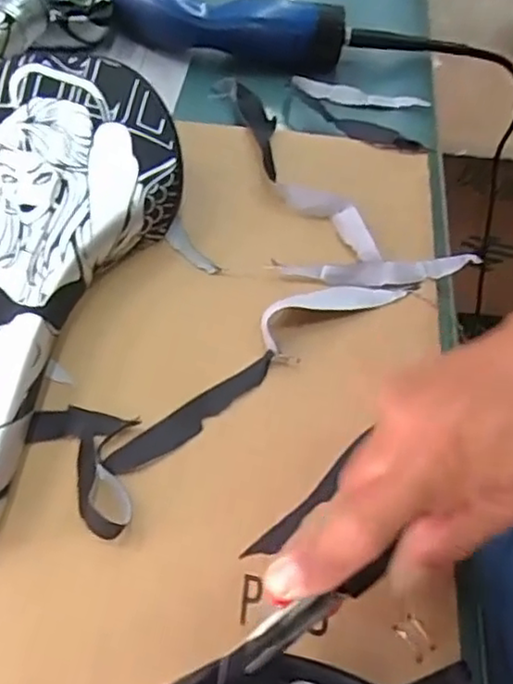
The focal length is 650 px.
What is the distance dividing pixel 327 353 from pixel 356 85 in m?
0.239

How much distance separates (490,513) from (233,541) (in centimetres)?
11.1

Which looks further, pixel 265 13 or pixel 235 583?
pixel 265 13

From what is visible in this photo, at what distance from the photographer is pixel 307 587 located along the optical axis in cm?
23.9

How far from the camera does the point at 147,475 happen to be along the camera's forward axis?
30.8cm

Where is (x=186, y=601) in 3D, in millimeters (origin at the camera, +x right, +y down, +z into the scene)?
(-30, 109, 283)

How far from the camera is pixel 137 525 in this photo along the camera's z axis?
0.296 metres

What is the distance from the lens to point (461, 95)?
0.710 m

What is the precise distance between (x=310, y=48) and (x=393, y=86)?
69 mm

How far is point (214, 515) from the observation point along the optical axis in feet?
0.994

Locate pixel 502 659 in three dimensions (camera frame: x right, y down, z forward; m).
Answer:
(0.176, 0.227, 0.495)

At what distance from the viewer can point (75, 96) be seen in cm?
36.6

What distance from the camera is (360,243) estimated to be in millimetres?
377

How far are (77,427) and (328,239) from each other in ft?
0.588

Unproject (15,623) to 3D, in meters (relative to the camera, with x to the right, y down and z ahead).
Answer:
(-0.100, 0.116, 0.275)

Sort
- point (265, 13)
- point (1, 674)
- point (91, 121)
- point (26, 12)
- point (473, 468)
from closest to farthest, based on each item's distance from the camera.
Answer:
point (473, 468), point (1, 674), point (91, 121), point (26, 12), point (265, 13)

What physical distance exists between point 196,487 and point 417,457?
113 mm

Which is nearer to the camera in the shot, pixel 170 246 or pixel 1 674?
pixel 1 674

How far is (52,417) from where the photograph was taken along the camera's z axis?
0.319 meters

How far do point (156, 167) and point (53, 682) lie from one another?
248 millimetres

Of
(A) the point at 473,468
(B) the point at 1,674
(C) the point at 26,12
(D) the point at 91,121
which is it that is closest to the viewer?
(A) the point at 473,468

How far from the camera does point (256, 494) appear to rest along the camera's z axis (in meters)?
0.309

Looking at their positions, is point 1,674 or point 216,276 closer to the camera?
point 1,674
